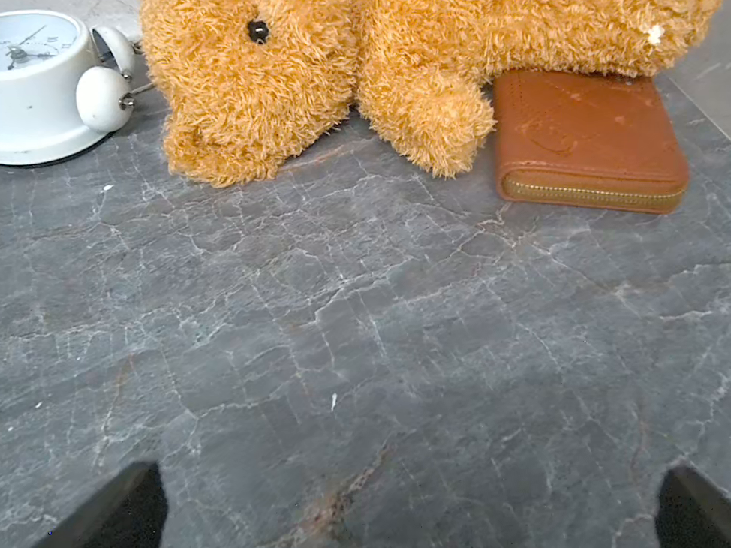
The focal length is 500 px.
1. In which direction and by how much should the end effector translate sideways to align with the white alarm clock in meters? Count right as positive.
-0.200
2. Find the distance between the white alarm clock and the camera. Give it in meters.
0.258
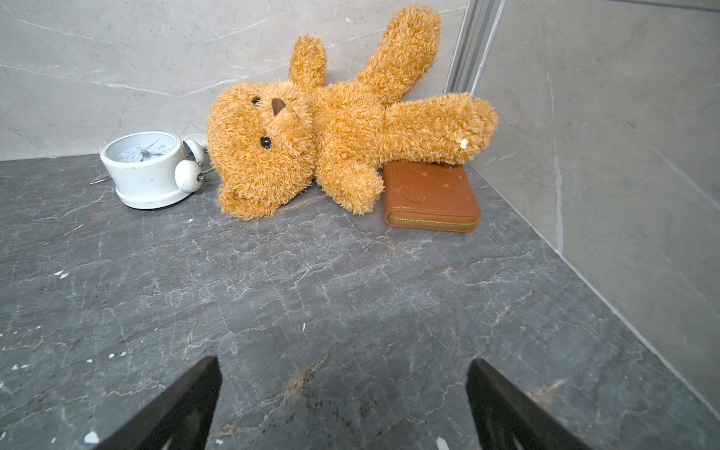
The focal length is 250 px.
3. In which direction and by how much should the end effector translate sideways to align with the white alarm clock in meters? Positive means right.
-0.202
4. Find the distance between the white alarm clock and the camera. Give it in meters.
0.258
